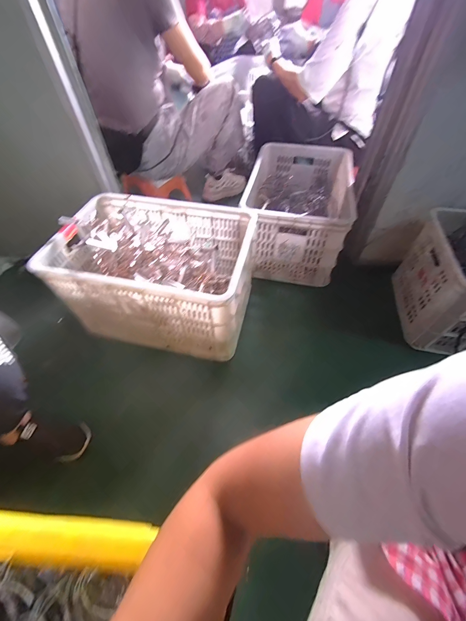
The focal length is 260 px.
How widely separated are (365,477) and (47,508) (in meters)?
0.702

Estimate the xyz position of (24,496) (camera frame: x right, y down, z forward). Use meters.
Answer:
(-0.447, 0.399, 0.567)

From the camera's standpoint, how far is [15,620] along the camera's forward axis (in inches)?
14.00

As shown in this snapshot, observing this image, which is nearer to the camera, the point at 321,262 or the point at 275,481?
the point at 275,481

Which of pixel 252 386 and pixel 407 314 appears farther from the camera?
pixel 407 314

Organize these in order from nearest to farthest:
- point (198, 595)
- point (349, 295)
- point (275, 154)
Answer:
1. point (198, 595)
2. point (349, 295)
3. point (275, 154)

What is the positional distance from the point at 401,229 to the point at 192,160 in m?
0.931

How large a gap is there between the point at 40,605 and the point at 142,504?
24.2cm

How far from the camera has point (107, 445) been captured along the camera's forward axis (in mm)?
686

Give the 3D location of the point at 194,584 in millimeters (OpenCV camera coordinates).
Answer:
(-31, 219, 211)

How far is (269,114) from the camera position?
125.2 cm

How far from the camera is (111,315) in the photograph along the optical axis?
762mm

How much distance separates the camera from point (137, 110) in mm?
1031

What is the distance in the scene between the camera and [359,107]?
1068 mm

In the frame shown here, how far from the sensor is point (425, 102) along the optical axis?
0.663m

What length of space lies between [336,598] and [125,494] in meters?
0.517

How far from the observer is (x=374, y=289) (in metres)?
0.999

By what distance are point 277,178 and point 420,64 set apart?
26.26 inches

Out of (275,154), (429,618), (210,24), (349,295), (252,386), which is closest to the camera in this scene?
(429,618)

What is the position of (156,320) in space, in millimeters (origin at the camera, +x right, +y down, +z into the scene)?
(-212, 27, 733)

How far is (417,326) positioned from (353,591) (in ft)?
2.621

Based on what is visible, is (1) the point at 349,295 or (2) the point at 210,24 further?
(2) the point at 210,24

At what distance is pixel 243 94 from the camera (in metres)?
1.238
